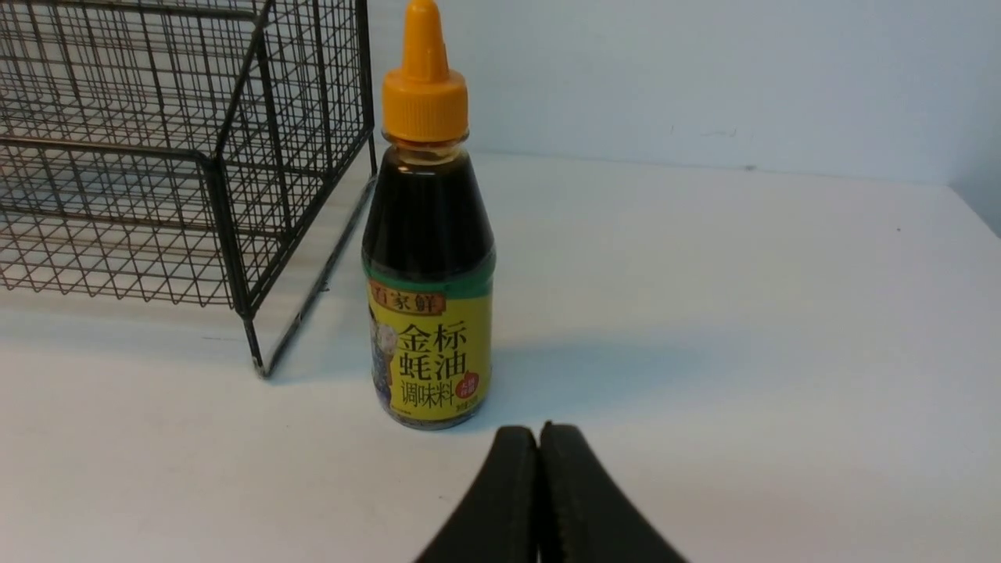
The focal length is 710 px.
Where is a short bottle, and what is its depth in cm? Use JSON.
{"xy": [428, 273], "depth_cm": 30.1}
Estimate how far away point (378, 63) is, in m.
0.569
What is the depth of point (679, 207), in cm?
54.4
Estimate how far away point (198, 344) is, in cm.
41.0
